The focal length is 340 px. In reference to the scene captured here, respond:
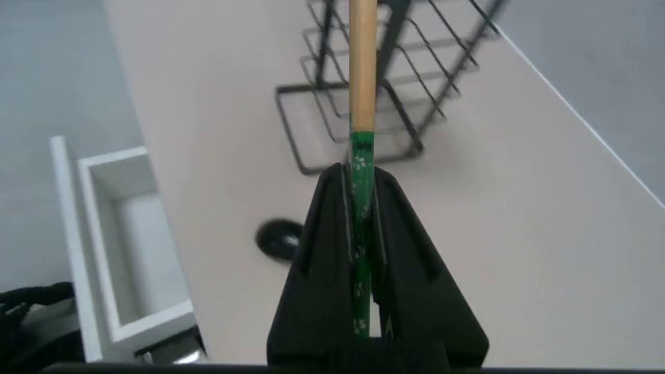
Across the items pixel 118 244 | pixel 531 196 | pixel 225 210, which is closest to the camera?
pixel 225 210

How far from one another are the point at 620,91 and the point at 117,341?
0.788 meters

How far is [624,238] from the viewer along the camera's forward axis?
1.479 feet

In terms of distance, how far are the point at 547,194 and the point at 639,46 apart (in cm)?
21.3

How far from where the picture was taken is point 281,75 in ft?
1.366

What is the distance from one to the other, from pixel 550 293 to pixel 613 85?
304mm

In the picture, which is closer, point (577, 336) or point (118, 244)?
point (577, 336)

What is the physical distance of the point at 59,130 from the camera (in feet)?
3.622

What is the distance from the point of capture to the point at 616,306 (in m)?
0.386

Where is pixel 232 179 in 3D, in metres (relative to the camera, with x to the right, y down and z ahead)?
(-0.095, -0.007, 0.325)

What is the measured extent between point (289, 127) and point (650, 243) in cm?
51.7

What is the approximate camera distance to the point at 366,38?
9.5cm

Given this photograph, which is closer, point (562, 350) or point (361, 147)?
point (361, 147)

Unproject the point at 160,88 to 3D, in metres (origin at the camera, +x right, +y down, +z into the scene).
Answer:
(-0.179, -0.103, 0.354)

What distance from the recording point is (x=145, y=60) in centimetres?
36.7

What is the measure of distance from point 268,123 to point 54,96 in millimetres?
1201

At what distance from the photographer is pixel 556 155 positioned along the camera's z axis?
19.64 inches

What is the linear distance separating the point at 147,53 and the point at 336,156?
23.9 centimetres

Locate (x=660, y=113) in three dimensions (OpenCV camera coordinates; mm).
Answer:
(417, -92, 423)

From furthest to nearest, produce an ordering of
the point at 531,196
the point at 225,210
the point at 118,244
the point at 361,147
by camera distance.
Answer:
the point at 118,244 > the point at 531,196 > the point at 225,210 > the point at 361,147

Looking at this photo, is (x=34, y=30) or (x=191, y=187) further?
(x=34, y=30)

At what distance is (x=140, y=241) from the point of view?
67.1 cm

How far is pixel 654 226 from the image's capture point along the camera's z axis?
46.7 centimetres
